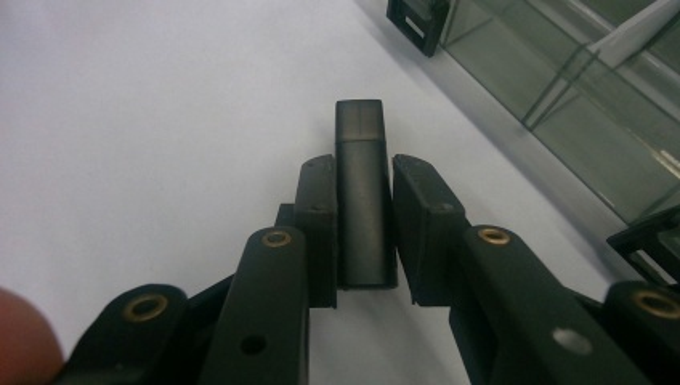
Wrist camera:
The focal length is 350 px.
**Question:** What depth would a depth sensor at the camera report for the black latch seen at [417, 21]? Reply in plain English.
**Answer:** Approximately 0.133 meters.

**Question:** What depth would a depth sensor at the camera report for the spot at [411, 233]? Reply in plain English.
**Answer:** Approximately 0.085 meters.

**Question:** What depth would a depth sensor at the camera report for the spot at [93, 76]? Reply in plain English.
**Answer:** Approximately 0.152 meters.

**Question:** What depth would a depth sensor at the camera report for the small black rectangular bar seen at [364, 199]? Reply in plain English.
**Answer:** Approximately 0.100 meters.

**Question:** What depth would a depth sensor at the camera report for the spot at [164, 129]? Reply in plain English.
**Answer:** Approximately 0.140 meters.

